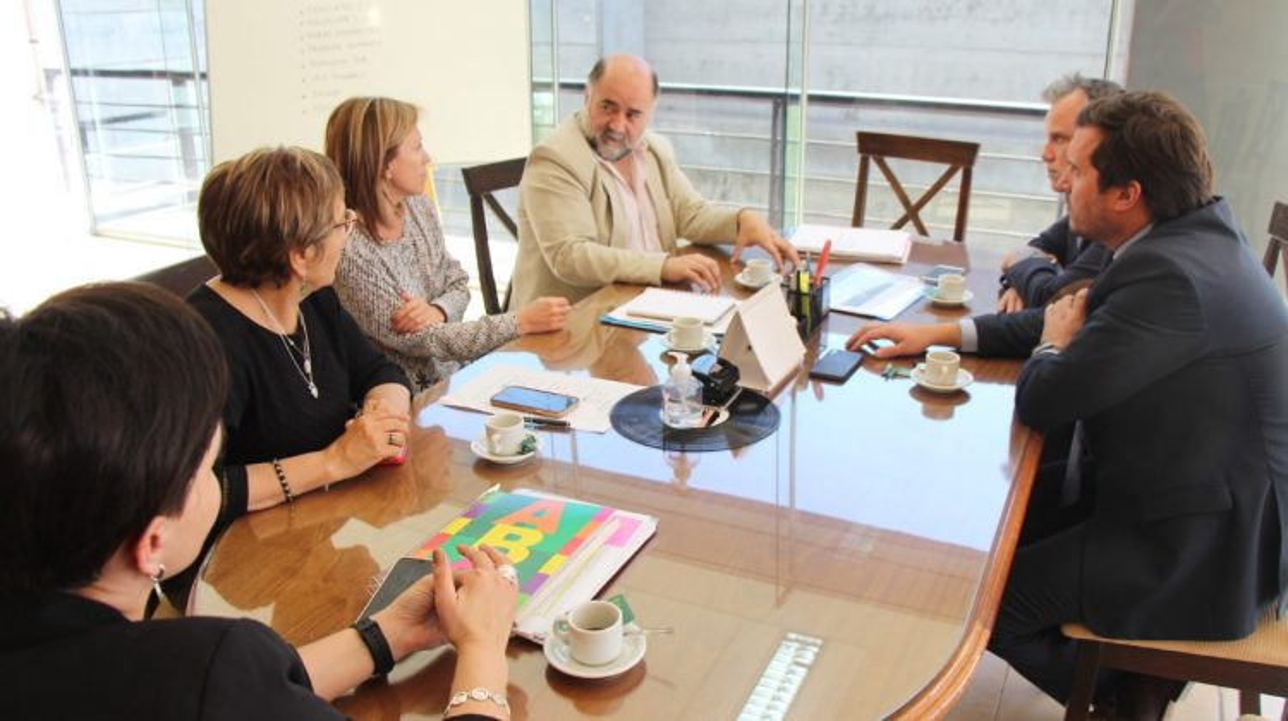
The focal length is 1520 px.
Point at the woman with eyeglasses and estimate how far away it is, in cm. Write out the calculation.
Position in the image: (289, 333)
Opposite edges: (261, 151), (313, 488)
Apparent span = √((313 - 261)² + (488 - 151)²) = 341 px
True span ≈ 54.3 cm
Distance = focal length × true span / apparent span = 1520 × 54.3 / 341 = 242.0 cm
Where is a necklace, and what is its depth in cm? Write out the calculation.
Position in the image: (292, 344)
Opposite edges: (253, 289), (316, 395)
Apparent span = √((316 - 253)² + (395 - 289)²) = 123 px
True span ≈ 20.3 cm
Distance = focal length × true span / apparent span = 1520 × 20.3 / 123 = 250.9 cm
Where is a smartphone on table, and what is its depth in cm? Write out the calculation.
Position in the image: (534, 402)
Opposite edges: (492, 397), (576, 405)
Apparent span = √((576 - 492)² + (405 - 397)²) = 84 px
True span ≈ 14.0 cm
Distance = focal length × true span / apparent span = 1520 × 14.0 / 84 = 253.3 cm
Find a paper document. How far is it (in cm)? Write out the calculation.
Position in the image: (548, 381)
Opposite edges: (454, 387), (639, 388)
Apparent span = √((639 - 454)² + (388 - 387)²) = 185 px
True span ≈ 31.6 cm
Distance = focal length × true span / apparent span = 1520 × 31.6 / 185 = 259.6 cm
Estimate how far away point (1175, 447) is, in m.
2.376
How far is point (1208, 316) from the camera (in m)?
2.333
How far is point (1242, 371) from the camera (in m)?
2.342
